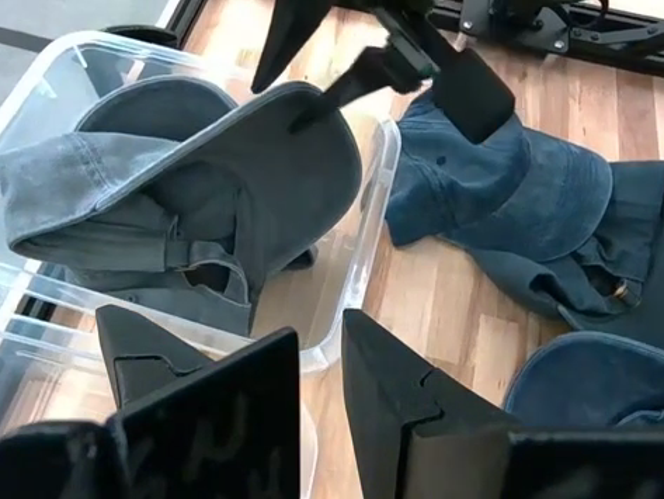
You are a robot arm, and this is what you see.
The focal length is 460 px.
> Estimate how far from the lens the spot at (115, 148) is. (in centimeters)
Close to 29.0 cm.
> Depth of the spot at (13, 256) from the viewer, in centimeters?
The depth is 29.5 cm.
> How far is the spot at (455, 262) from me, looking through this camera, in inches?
Estimated at 17.5 in.
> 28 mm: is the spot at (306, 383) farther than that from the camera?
yes
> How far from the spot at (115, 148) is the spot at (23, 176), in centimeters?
Estimated: 5.9 cm.
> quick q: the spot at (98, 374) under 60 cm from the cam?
yes
